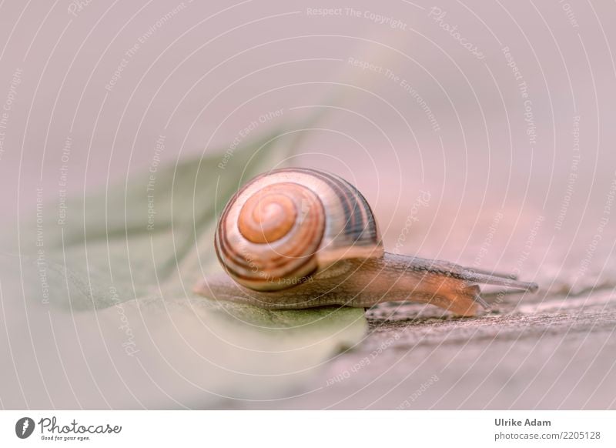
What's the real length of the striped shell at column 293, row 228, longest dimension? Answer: Approximately 0.021 m
